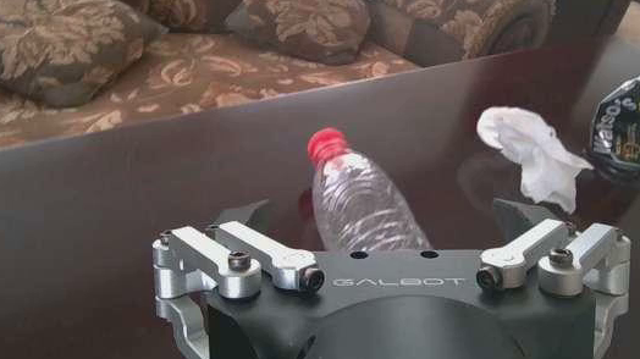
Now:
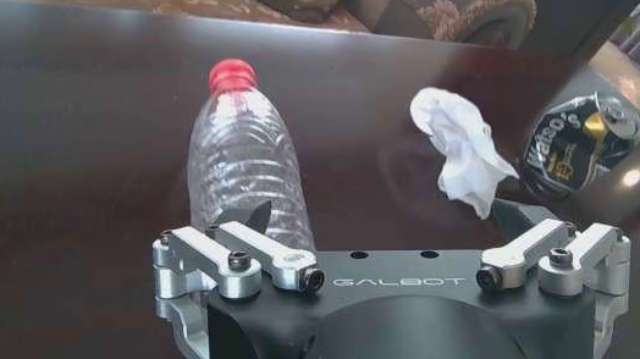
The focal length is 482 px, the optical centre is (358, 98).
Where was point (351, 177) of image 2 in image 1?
[446, 205]
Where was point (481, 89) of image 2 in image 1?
[530, 93]
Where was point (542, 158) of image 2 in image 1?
[608, 143]
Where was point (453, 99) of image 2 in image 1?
[516, 113]
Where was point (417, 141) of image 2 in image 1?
[489, 156]
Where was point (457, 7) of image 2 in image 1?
[478, 15]
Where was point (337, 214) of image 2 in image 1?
[446, 240]
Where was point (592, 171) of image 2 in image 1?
out of view
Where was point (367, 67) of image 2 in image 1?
[425, 101]
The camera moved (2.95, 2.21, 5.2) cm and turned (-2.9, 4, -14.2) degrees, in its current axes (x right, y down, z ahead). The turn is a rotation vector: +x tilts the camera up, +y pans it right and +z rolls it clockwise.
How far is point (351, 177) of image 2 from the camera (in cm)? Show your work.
Same point in image 1: (446, 205)
Lens distortion: small
Corrected for the turn = (446, 205) rotated by (2.9, -4, 14.2) degrees = (386, 193)
Disparity in x = 386 − 351 = 35 px
Pixels from centre = 386 − 358 = 28 px
Depth = (focal length × move right − pixels from centre × move ahead) / disparity = (482 × 2.95 − 28 × 5.2) / 35 = (1421.9 − 145.6) / 35 = 1276.3 / 35 = 36.5 cm
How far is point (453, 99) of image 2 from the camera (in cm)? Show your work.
Same point in image 1: (516, 113)
Lens distortion: small
Corrected for the turn = (516, 113) rotated by (2.9, -4, 14.2) degrees = (474, 122)
Disparity in y = 122 − 99 = 23 px
Pixels from centre = 122 − 98 = 24 px
Depth = (focal length × move down − pixels from centre × move ahead) / disparity = (482 × 2.21 − 24 × 5.2) / 23 = (1065.22 − 124.8) / 23 = 940.42 / 23 = 40.9 cm
